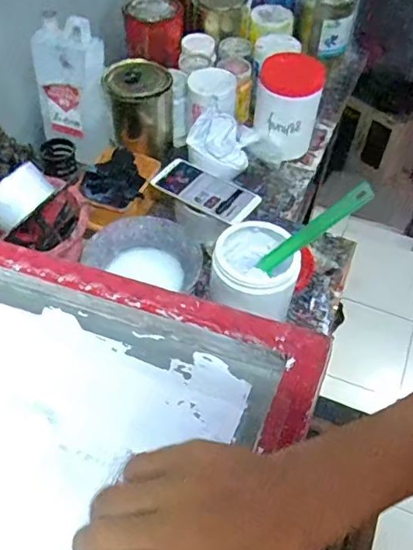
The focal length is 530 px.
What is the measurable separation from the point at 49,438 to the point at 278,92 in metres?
0.64

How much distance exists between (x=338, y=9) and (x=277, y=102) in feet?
1.04

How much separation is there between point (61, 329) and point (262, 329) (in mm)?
182

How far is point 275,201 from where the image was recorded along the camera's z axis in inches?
34.83

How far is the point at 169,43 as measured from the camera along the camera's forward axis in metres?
0.98

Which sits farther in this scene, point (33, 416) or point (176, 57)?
point (176, 57)

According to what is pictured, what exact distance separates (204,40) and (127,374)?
758 mm

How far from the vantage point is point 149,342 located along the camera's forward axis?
1.529 ft

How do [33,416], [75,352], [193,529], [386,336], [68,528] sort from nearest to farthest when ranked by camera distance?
[193,529] → [68,528] → [33,416] → [75,352] → [386,336]

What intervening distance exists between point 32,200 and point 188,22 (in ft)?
1.87

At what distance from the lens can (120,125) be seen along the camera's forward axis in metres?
0.84

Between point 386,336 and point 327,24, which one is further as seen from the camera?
point 386,336

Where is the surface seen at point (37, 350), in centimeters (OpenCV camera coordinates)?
(-15.0, 6.8, 46.0)

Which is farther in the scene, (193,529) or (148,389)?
(148,389)

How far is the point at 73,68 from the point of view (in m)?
0.80

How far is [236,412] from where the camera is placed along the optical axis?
0.41 metres

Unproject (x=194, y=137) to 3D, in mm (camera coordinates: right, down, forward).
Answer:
(-20, -224, 886)

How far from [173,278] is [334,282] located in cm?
23.2

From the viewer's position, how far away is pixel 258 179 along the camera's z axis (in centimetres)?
90.8

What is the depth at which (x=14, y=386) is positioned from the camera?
43.3 centimetres

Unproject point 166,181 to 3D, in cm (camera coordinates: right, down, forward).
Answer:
(-6.2, -14.0, 80.8)

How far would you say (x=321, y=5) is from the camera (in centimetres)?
102.7

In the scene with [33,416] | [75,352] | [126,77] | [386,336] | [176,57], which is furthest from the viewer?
[386,336]
